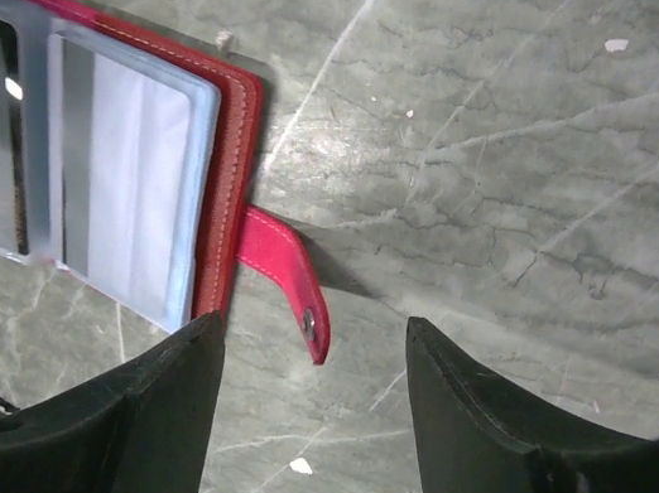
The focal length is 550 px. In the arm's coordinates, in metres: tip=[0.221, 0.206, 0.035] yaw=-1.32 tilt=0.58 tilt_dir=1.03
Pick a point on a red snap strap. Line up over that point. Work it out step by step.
Red snap strap: pixel (290, 275)
Spot straight below the gripper: (351, 281)
Offset right in the image ≈ -0.018 m
Offset up in the image ≈ 0.002 m
Image right, in the arm's axes = (cos(yaw), sin(yaw)) = (cos(-1.32), sin(-1.32)) = (0.248, -0.969)
Image up, in the arm's axes = (-sin(yaw), cos(yaw)) = (0.969, 0.248)
Move = offset right × image right + offset up × image up = -0.018 × (0.248, -0.969) + 0.002 × (0.969, 0.248) = (-0.003, 0.018) m
Target = tip + move = (0.221, 0.206) + (-0.003, 0.018) = (0.218, 0.224) m
Distance to move = √((-0.003)² + 0.018²) = 0.018 m
Lined up before the move (within 0.02 m)? 0.018 < 0.02, so yes
